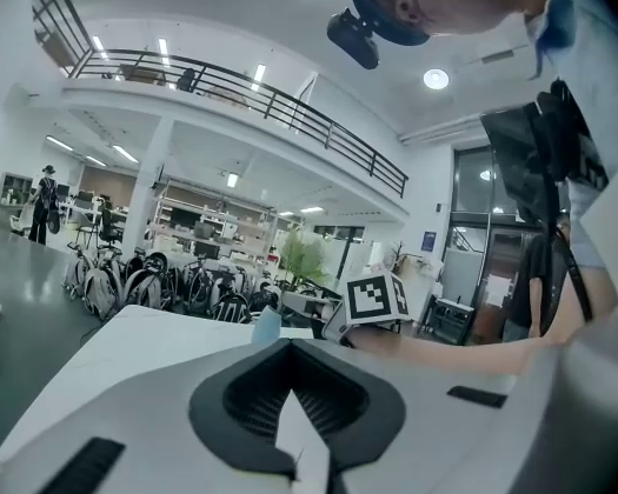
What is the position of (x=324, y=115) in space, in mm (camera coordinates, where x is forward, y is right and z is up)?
(2995, 341, 2511)

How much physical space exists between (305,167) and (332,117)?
1.577 metres

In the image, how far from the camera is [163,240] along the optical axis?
2400 mm

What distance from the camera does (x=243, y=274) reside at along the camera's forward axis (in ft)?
7.665

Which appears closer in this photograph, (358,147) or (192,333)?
(192,333)

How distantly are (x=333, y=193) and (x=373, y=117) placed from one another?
2312mm

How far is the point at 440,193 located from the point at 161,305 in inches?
207.96

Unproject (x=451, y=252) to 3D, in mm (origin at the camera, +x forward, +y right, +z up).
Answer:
(3383, 3102, -89)

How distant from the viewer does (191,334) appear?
12.77 inches

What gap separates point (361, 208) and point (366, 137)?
67.17 inches

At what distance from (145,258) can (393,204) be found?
15.210 feet

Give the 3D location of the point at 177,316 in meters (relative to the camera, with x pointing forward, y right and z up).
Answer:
(0.362, -0.334, -0.180)

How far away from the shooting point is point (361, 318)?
213 mm

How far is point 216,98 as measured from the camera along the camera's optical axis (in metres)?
2.190

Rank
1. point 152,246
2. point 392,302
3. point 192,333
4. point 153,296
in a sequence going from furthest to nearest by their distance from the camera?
point 152,246, point 153,296, point 192,333, point 392,302

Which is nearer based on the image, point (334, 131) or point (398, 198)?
point (334, 131)

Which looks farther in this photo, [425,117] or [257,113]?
[425,117]

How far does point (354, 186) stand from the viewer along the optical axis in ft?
10.996

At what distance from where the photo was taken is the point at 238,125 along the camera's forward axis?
2.223 metres

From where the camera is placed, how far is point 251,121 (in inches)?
87.62

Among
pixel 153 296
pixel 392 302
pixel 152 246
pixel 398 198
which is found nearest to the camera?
pixel 392 302

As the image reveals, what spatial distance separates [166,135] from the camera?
5.817 ft

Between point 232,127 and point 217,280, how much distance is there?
86.07 inches
